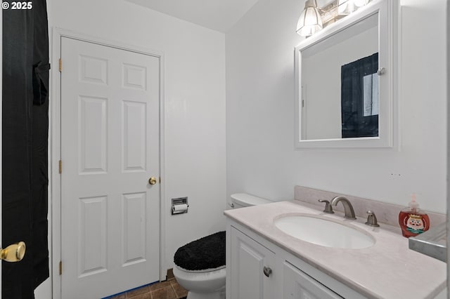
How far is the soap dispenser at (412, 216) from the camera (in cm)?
78.0
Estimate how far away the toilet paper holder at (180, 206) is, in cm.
196.7
